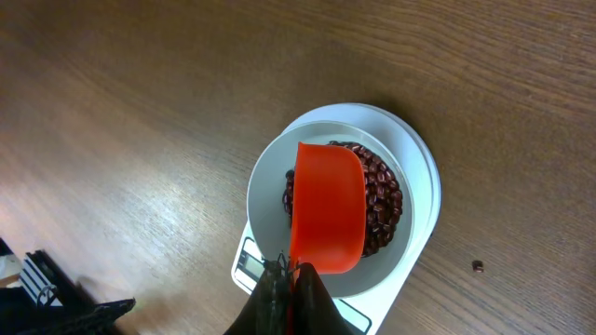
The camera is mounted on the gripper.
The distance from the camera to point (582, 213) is 20.9 centimeters.
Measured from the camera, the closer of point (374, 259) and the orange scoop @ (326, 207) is the orange scoop @ (326, 207).
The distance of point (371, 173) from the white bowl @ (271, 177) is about 7.7 centimeters.
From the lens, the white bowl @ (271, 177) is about 24.0 centimeters away.
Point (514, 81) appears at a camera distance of 22.5 centimeters.
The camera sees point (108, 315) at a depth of 21.8 centimeters.
